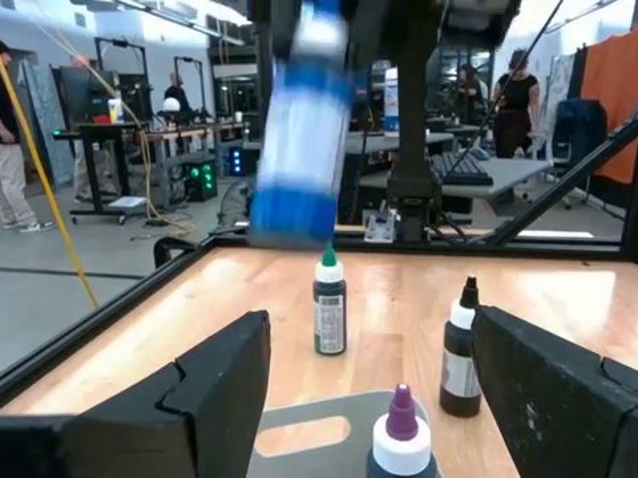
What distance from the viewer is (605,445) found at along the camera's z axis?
60 millimetres

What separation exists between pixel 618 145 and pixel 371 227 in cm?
41.5

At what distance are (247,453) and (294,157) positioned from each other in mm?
113

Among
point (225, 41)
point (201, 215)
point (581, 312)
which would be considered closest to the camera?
point (581, 312)

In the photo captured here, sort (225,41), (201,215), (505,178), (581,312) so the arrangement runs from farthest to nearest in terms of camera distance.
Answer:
(225,41)
(201,215)
(505,178)
(581,312)

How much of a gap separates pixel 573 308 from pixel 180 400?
0.590 m

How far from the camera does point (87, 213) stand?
3987mm

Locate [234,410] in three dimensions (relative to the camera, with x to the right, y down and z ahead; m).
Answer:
(-0.015, 0.031, 0.077)

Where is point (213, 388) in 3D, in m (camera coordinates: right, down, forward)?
(-0.017, 0.023, 0.067)

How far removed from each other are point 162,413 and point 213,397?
0.034 feet

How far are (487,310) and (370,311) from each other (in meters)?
0.448

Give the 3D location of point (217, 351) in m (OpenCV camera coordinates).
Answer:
(-0.019, 0.021, 0.079)

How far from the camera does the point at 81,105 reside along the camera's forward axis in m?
3.624

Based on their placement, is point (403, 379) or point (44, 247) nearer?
point (403, 379)

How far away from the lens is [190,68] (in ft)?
16.363

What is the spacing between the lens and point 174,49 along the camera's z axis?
505.2cm

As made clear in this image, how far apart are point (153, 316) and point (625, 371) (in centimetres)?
54.1

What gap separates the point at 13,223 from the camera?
3.775m

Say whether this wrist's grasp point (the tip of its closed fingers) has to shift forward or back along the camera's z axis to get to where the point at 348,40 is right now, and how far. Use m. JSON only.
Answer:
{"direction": "forward", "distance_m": 0.070}

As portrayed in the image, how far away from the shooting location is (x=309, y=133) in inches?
6.76

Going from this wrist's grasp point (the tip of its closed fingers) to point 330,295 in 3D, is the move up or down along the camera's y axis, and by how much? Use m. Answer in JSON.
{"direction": "down", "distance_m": 0.036}

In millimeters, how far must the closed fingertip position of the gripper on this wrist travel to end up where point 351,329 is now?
397

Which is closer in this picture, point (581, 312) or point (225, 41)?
point (581, 312)

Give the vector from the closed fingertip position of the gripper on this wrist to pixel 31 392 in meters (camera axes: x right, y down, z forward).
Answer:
(-0.276, 0.121, 0.286)

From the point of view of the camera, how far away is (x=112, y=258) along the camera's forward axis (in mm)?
3145

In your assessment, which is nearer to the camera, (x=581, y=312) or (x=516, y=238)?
(x=581, y=312)

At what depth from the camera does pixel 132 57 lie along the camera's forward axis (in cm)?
461.1
